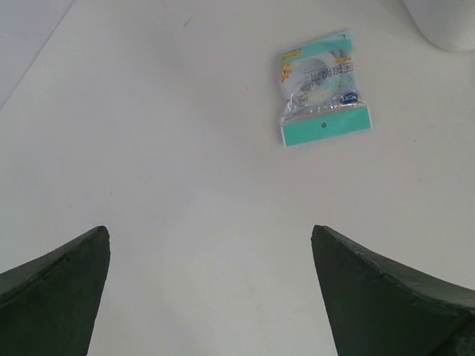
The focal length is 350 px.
> the teal tape packet at column 326, row 113, width
(A) 3.5 inches
(B) 2.4 inches
(C) 1.7 inches
(B)
> Guess the length of the teal tape packet at column 326, row 113.
(A) 1.7 inches
(B) 3.5 inches
(C) 7.2 inches
(D) 0.8 inches
(B)
